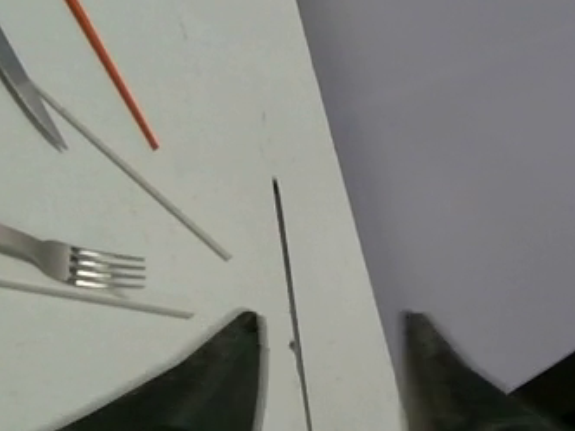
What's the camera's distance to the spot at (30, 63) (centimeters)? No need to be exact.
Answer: 45
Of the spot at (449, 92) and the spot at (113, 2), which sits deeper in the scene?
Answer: spot at (449, 92)
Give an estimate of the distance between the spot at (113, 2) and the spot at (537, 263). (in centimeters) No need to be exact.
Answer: 54
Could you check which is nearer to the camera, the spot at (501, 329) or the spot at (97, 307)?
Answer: spot at (97, 307)
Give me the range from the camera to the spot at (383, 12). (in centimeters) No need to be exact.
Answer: 88
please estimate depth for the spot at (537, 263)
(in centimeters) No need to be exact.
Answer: 78
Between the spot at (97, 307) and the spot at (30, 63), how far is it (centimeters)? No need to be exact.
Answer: 16
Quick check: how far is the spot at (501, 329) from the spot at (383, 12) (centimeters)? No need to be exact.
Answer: 43
